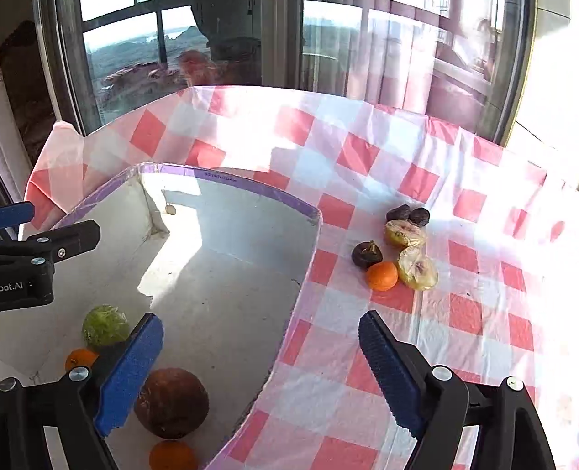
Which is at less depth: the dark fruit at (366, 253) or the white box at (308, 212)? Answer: white box
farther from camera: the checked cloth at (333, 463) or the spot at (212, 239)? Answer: spot at (212, 239)
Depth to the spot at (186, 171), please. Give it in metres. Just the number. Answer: 0.301
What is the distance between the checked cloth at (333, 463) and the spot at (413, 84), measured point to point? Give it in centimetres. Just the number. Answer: 72.7
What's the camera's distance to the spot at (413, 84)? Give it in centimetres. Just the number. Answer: 56.4
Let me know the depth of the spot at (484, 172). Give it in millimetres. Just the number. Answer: 369
